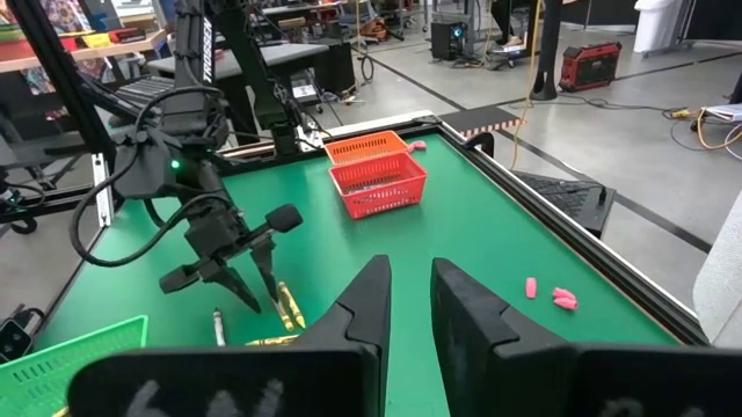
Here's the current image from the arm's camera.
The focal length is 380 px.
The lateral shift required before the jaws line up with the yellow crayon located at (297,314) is 4.2 inches to the left.
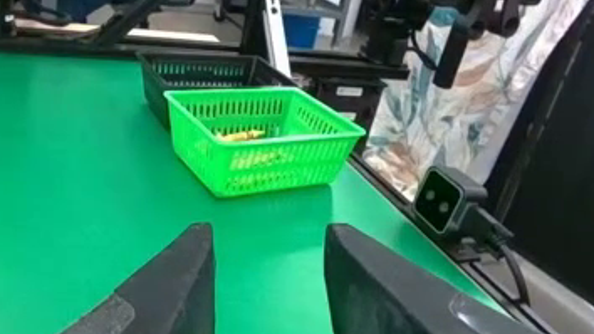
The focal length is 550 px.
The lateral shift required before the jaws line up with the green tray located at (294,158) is 2.1 inches to the right.
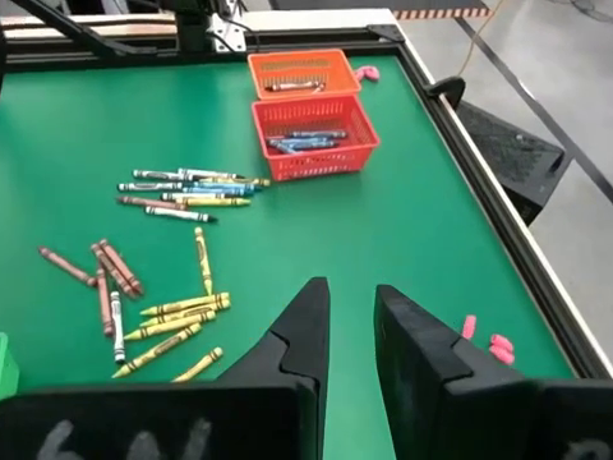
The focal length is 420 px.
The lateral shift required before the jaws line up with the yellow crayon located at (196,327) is 5.3 inches to the left.
